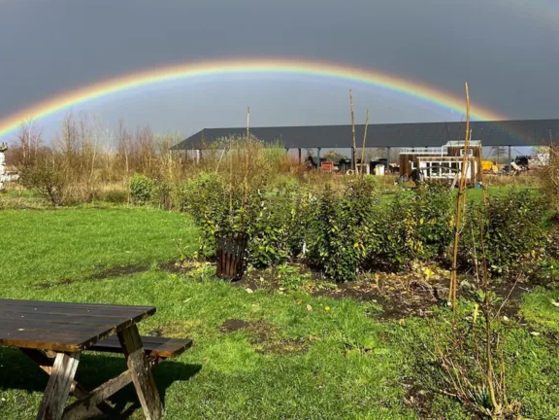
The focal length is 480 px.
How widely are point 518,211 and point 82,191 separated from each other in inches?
646

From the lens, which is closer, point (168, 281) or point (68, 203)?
point (168, 281)

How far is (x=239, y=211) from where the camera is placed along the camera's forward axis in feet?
22.0

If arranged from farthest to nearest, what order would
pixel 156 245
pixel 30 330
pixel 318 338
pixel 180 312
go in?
pixel 156 245, pixel 180 312, pixel 318 338, pixel 30 330

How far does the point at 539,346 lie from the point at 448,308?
105cm

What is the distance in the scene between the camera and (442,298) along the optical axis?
17.2 ft

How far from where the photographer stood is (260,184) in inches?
294

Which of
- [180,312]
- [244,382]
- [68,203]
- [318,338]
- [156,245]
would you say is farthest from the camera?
[68,203]

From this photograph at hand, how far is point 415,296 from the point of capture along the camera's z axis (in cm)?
540

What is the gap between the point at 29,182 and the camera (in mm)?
16869

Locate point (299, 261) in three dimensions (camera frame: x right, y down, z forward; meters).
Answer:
(0.29, 0.75, 7.01)

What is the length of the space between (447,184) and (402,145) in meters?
39.5

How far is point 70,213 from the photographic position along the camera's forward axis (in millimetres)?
15140

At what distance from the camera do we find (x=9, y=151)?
21773mm

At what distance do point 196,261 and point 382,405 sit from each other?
480 centimetres

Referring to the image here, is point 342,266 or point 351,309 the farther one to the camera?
point 342,266

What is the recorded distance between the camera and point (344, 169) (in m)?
40.7

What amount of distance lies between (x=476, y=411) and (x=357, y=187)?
11.7 ft

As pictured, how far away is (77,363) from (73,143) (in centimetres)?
1980

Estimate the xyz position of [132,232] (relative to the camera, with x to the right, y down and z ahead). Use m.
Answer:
(-3.44, 0.53, 11.24)

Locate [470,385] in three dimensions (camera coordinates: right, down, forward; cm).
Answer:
(120, 110, 300)

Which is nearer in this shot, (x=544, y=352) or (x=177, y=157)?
(x=544, y=352)

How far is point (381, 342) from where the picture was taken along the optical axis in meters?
4.12
